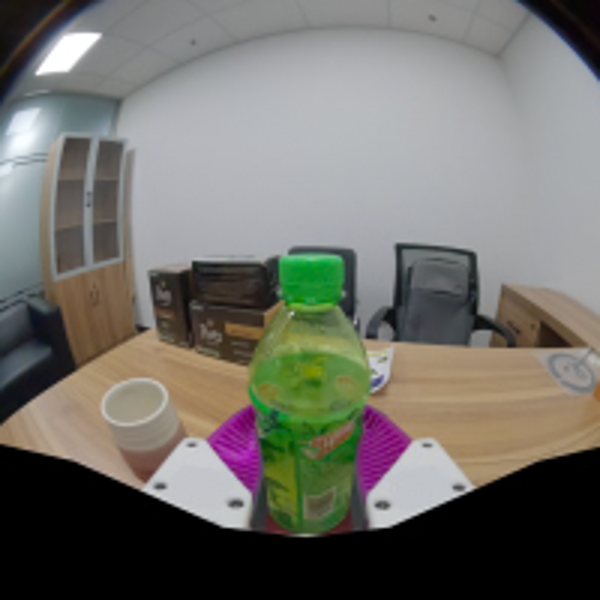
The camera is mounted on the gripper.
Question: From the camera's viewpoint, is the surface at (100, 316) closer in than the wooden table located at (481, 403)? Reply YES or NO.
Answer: NO.

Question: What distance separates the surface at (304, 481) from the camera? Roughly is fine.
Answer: About 0.10 m from the camera.

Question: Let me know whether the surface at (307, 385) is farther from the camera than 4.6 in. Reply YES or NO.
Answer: NO.

